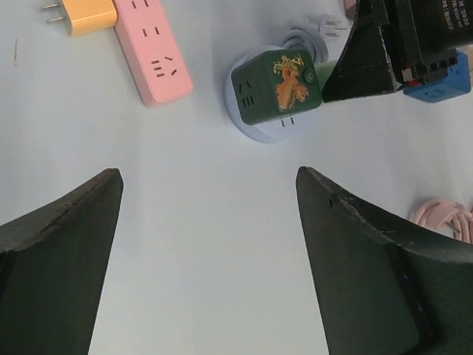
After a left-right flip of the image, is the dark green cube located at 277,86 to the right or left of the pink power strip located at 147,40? left
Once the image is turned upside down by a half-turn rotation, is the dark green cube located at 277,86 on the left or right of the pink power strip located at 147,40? left
